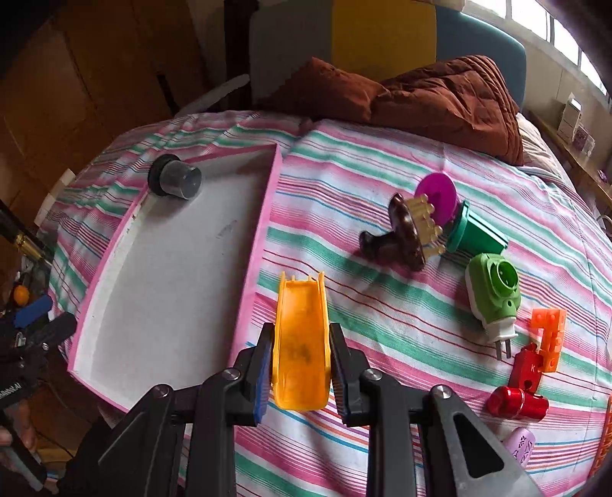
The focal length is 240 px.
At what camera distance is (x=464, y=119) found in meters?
0.247

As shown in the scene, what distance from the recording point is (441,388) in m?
0.066

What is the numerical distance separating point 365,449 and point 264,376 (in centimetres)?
10.3

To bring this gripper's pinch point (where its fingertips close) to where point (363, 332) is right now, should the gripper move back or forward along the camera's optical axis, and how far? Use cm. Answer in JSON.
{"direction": "forward", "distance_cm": 3.3}

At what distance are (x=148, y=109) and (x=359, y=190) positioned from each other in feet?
3.960

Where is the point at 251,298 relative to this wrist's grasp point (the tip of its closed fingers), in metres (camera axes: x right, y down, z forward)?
(-0.038, -0.012, 0.044)

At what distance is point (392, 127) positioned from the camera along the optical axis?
0.304 meters

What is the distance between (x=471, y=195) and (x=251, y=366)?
0.303m

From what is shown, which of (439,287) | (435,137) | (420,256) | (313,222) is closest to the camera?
(420,256)

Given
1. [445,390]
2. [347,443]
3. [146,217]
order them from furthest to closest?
[146,217], [347,443], [445,390]

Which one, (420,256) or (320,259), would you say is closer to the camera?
(420,256)

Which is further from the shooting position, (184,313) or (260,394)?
(184,313)

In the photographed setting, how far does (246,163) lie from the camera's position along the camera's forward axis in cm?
26.9

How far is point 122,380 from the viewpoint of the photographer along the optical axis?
15.0 centimetres

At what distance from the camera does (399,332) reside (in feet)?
0.526

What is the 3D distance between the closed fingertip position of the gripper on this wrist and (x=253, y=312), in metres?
0.059

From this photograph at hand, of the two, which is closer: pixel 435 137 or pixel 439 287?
pixel 439 287

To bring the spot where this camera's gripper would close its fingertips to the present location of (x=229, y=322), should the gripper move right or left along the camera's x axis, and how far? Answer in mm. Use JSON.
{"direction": "left", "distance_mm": 56}

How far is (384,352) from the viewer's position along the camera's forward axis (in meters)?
0.153

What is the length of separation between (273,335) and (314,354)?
0.022 metres

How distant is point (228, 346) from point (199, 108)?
2.669ft

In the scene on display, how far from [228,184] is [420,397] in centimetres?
27.8

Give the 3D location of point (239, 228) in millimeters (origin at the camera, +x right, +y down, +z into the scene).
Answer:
(-60, -38, 222)

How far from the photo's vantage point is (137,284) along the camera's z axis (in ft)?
0.668

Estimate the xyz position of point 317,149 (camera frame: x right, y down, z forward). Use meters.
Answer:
(0.022, -0.157, 0.286)

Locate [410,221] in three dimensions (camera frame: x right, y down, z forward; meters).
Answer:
(0.076, -0.031, 0.149)

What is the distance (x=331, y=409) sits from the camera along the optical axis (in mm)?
134
